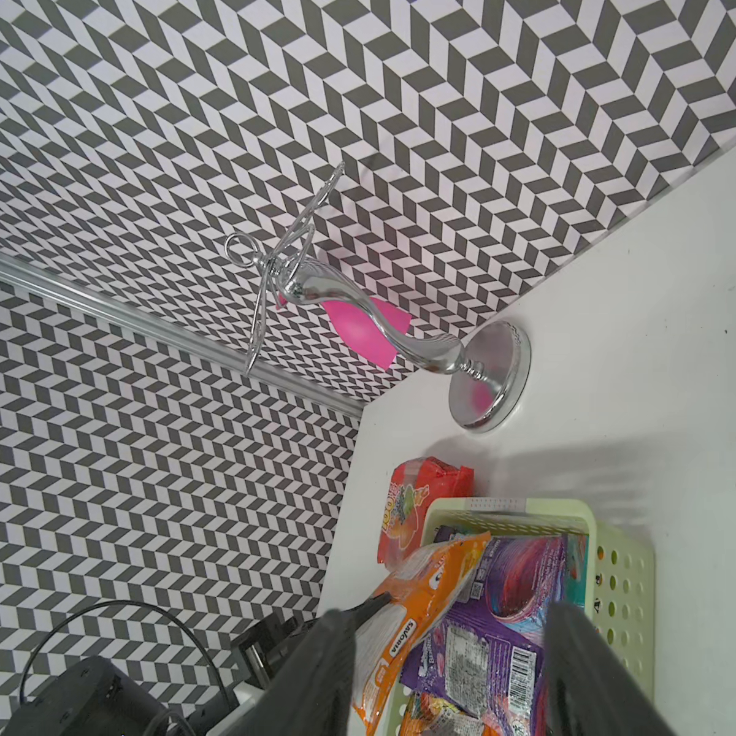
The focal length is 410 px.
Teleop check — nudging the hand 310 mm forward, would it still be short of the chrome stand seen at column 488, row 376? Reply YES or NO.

YES

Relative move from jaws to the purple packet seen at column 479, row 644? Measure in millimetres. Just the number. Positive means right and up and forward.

(45, -209, 128)

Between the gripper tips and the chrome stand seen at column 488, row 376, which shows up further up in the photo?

the chrome stand seen at column 488, row 376

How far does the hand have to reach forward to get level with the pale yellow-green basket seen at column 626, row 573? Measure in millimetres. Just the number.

133

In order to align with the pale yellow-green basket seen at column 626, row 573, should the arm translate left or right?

right

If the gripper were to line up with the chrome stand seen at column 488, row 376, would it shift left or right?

right

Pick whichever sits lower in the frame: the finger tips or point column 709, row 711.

point column 709, row 711

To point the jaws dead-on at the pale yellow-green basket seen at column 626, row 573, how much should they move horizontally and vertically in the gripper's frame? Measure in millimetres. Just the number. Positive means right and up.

(139, -144)

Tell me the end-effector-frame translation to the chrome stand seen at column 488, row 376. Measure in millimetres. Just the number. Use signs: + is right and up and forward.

(90, -139, 402)

